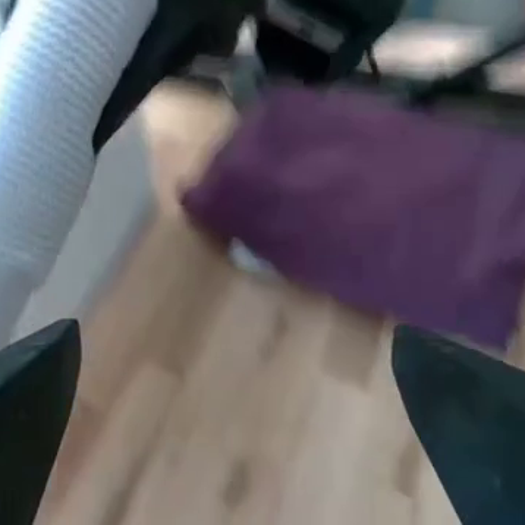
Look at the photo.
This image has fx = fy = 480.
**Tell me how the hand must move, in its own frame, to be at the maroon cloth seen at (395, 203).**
149 mm right, then 30 mm down, then 290 mm forward

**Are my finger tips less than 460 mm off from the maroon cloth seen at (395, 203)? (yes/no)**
Yes

